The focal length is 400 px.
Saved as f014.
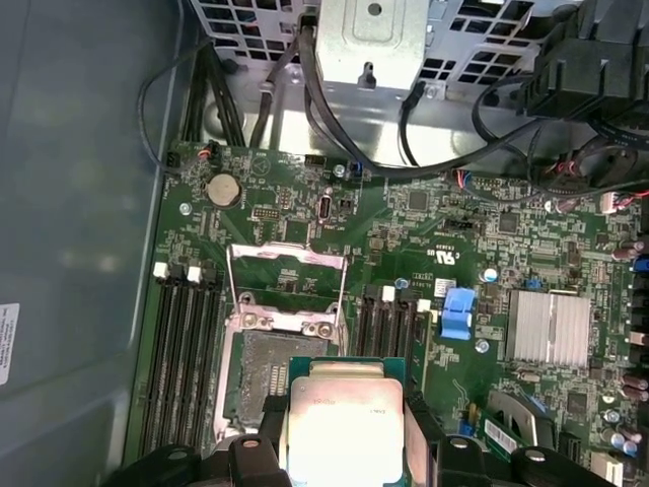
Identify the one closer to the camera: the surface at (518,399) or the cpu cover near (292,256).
surface at (518,399)
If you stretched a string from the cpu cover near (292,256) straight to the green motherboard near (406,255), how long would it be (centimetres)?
7.1
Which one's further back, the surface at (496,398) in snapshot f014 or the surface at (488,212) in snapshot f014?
surface at (488,212) in snapshot f014
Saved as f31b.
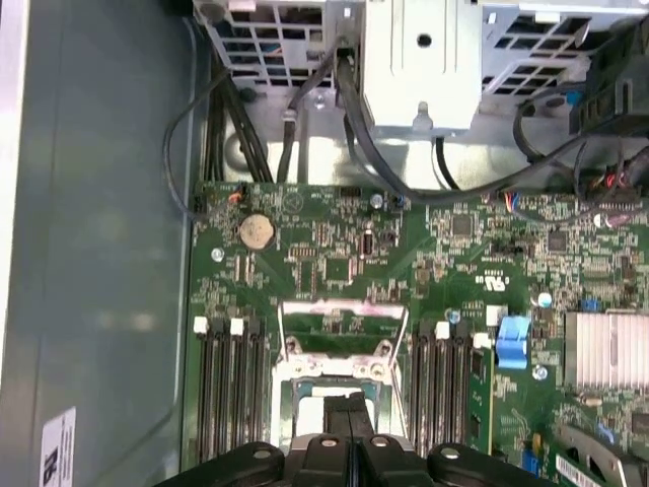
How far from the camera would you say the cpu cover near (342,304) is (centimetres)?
23.9
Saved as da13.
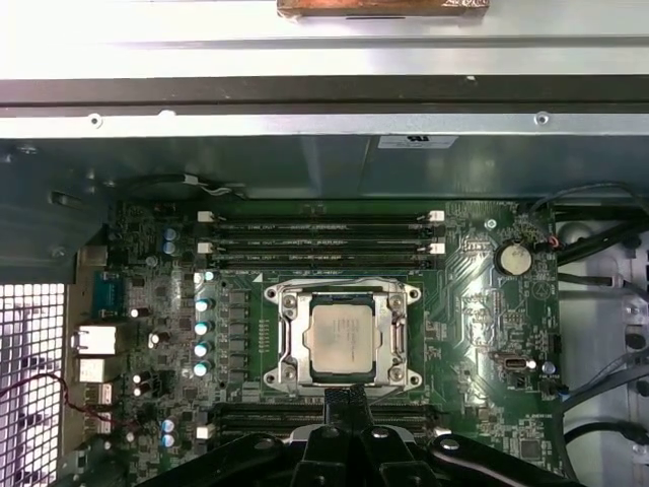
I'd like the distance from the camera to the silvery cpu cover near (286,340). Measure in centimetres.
26.0
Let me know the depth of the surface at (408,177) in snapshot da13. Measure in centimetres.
22.0
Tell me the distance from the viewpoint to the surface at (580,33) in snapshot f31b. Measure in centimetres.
18.0
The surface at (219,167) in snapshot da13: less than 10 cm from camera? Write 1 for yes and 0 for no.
0
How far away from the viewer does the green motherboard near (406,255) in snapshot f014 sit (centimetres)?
25.2
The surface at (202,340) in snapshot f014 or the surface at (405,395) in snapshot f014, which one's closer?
surface at (405,395) in snapshot f014
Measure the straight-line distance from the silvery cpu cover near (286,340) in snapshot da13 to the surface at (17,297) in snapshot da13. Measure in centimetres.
14.7
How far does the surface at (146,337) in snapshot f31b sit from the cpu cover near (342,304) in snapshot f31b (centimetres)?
10.7
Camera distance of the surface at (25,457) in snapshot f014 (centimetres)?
16.4
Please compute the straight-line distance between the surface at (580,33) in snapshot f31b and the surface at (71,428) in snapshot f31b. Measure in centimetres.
26.0
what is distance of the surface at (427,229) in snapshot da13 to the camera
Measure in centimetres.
25.9
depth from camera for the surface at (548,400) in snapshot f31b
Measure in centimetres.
23.6
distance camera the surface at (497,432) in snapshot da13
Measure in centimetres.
25.8
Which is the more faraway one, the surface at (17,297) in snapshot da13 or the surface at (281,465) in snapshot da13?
surface at (17,297) in snapshot da13
